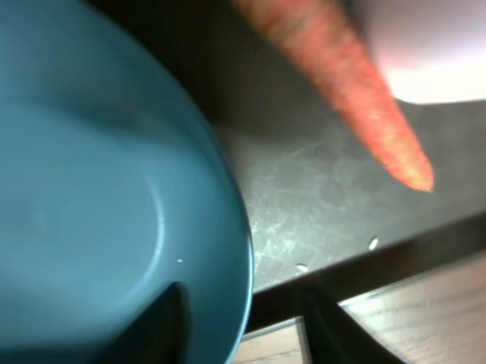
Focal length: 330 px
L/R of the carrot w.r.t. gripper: right
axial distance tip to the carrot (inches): 2.3
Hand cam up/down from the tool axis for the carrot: up
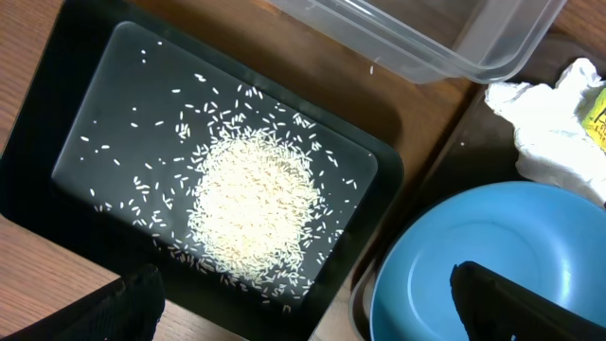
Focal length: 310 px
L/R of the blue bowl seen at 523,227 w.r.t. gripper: right
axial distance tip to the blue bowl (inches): 5.5
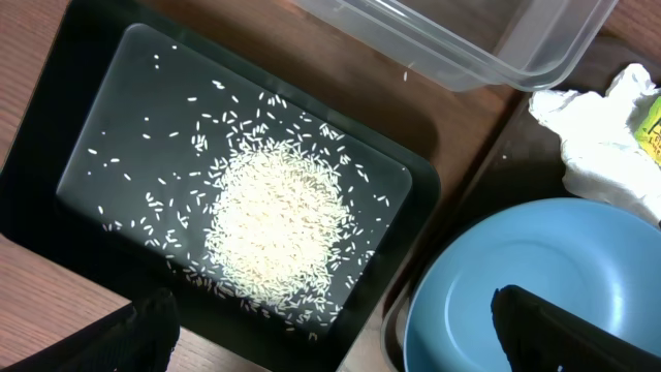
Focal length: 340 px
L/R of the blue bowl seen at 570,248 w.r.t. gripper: right
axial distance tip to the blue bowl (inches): 5.5
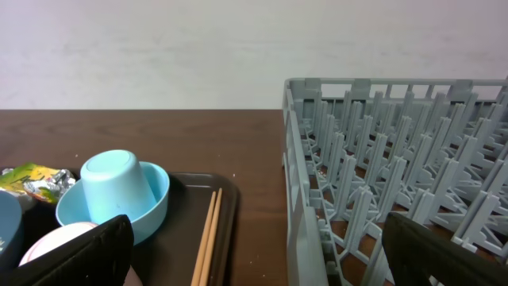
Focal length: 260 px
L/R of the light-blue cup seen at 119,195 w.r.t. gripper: left
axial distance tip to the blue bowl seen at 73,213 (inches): 6.0
